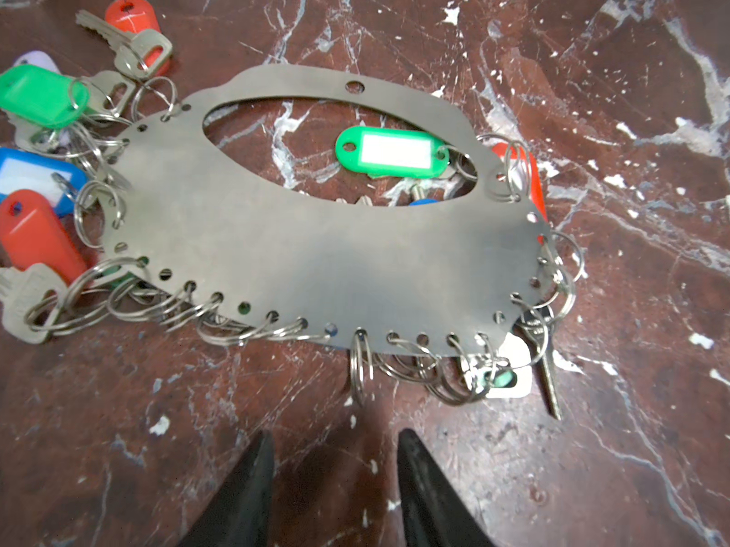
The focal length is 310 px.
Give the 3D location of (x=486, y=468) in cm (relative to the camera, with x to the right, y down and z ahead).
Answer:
(4.0, 6.2, 10.9)

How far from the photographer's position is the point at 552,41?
167mm

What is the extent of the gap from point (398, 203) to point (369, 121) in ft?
0.133

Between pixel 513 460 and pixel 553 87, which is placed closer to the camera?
pixel 513 460

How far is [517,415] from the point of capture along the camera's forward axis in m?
0.116

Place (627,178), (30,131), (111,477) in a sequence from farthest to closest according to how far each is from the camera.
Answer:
(627,178) → (30,131) → (111,477)

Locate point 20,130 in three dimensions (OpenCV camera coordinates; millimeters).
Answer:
(-145, -56, 115)

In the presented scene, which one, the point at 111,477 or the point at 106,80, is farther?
the point at 106,80

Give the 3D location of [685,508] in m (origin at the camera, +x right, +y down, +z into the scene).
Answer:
(0.107, 0.074, 0.115)

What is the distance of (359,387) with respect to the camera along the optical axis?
10.9cm

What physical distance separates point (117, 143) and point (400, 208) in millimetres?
115

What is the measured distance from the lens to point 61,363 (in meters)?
0.099

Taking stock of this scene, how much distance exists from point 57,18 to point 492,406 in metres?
0.254

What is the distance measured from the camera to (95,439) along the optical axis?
0.094 m

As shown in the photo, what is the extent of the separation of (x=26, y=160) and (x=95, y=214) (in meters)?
0.036

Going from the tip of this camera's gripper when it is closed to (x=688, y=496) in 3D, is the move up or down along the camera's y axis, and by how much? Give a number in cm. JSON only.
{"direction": "down", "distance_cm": 2.1}

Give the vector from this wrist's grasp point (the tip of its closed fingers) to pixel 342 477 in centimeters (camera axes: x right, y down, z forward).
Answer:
(0.2, 1.3, 0.9)

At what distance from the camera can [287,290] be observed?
99 millimetres

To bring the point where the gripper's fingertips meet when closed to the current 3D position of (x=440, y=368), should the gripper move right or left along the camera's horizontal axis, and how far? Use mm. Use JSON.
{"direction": "right", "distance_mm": 37}

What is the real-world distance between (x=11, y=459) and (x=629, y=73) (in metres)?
0.299

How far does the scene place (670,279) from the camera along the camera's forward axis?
13.8cm

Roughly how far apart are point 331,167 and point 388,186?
2.6 centimetres

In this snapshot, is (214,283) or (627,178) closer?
(214,283)

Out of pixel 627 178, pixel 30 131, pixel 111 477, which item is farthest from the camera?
pixel 627 178

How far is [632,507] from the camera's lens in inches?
4.44

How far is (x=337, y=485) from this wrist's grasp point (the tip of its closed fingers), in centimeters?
1.7

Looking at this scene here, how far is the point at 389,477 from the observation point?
0.343 feet
